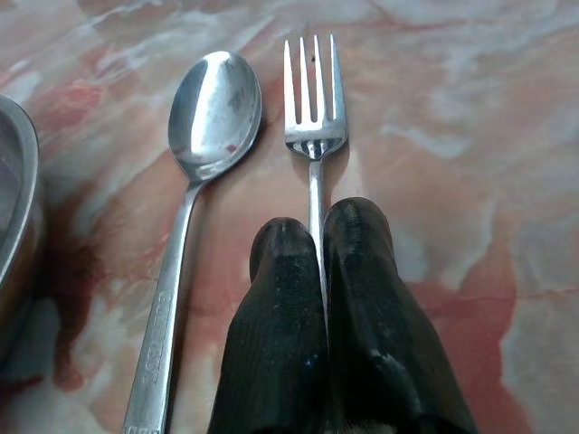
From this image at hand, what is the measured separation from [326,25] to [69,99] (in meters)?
0.152

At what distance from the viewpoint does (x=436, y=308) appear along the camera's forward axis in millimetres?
102

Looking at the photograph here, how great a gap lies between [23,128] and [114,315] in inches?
3.28

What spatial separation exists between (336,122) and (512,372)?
0.099 m

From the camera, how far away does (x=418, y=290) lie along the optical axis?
105 millimetres

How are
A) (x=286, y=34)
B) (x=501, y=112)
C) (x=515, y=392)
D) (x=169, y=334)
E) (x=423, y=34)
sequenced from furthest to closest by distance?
(x=286, y=34), (x=423, y=34), (x=501, y=112), (x=169, y=334), (x=515, y=392)

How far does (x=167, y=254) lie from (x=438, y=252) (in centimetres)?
8.8

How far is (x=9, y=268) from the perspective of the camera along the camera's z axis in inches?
4.04

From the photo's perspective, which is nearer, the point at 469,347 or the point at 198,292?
the point at 469,347

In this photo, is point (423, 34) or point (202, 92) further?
point (423, 34)

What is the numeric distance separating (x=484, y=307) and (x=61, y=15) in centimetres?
35.1

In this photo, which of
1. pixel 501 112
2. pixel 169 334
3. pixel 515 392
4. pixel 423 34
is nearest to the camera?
pixel 515 392

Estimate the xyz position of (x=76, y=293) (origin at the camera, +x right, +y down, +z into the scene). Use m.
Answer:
(-0.080, 0.028, 0.133)

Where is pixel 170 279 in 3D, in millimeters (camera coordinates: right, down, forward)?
(-40, 20, 119)

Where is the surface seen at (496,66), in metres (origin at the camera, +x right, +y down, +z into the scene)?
(0.083, -0.062, 0.150)

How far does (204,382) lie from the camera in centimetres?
10.3

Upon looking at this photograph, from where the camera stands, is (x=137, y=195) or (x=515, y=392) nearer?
(x=515, y=392)

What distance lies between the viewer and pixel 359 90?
15.9cm

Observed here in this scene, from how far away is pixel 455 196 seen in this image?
120 millimetres

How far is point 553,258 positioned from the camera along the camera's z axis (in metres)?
0.103

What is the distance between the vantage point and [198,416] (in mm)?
99

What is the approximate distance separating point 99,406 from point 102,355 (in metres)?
0.015

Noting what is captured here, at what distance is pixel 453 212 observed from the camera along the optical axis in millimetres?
117
